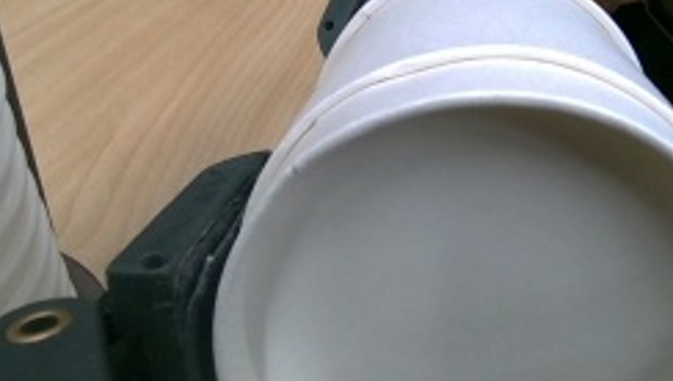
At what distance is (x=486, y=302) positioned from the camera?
0.228ft

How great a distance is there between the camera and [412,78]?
66mm

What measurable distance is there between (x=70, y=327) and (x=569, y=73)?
0.196 ft

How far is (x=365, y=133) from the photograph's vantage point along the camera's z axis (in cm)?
6.3

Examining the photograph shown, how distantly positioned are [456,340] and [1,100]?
0.116 m

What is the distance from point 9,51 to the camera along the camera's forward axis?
0.331 meters

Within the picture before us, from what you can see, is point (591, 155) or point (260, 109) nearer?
point (591, 155)

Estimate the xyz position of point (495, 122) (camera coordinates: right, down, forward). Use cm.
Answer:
(1.7, -0.7, 6.3)

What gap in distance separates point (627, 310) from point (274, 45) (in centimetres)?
32.4

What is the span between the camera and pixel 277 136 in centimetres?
31.0

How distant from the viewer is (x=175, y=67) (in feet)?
1.111

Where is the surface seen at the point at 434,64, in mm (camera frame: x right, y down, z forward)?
(11, -14, 67)

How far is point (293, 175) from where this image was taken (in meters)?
0.065

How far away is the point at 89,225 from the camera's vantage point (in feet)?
0.855

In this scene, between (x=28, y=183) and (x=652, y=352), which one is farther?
(x=28, y=183)

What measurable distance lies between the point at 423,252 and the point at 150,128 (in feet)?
0.844

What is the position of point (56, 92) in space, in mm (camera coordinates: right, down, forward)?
(-136, -49, 314)

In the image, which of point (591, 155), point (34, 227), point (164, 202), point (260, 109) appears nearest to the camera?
point (591, 155)

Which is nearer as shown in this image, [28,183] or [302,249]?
[302,249]

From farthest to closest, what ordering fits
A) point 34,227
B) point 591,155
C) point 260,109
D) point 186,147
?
1. point 260,109
2. point 186,147
3. point 34,227
4. point 591,155

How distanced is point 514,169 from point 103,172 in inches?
9.77

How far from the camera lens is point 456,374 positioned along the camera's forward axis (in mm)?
74
